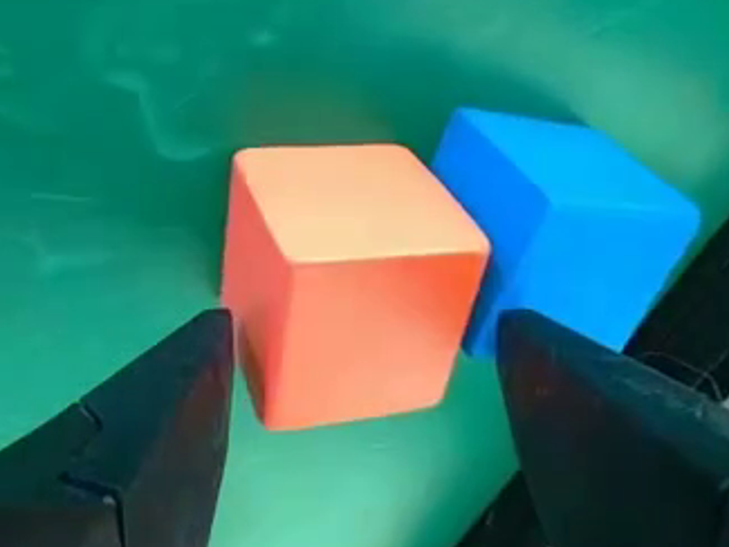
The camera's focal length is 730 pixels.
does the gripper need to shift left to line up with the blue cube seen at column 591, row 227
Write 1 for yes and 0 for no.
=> 0
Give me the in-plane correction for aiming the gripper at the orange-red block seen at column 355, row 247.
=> Left by 0.5 centimeters, then up by 2.1 centimeters
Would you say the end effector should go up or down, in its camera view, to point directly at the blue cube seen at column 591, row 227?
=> Up
